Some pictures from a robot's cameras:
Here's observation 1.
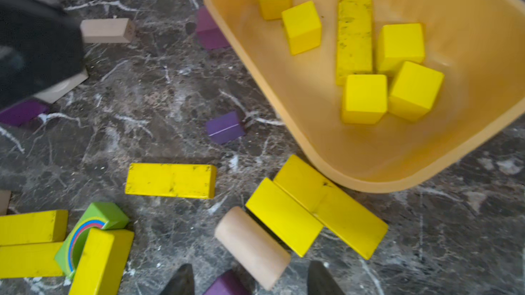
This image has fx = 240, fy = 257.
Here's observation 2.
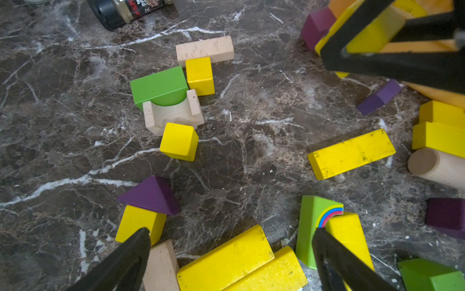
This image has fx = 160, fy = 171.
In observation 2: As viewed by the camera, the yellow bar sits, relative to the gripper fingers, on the right.
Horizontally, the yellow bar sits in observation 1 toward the left.
